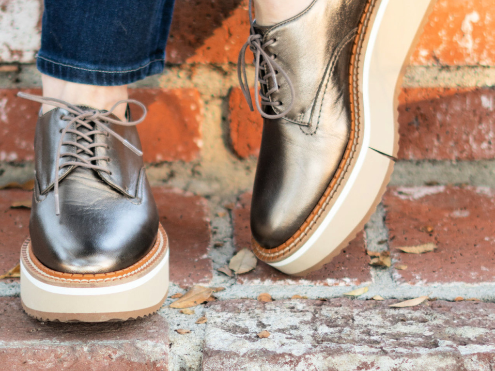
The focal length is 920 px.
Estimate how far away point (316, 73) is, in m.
0.607
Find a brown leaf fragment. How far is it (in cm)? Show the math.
Pixel: (193, 297)
Opposite edges: (170, 307), (212, 288)
Apparent size = √((212 − 170)² + (307 − 288)²) = 46 px
Real size ≈ 2.9 cm
Depth = focal length × real size / apparent size = 920 × 2.9 / 46 = 58.0 cm
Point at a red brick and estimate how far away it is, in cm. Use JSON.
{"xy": [6, 227], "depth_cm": 65.8}
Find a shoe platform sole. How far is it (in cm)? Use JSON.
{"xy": [372, 94], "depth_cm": 62.6}
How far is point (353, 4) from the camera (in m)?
0.618
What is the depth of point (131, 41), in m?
0.618
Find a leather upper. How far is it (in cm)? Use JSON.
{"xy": [317, 72], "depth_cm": 60.7}
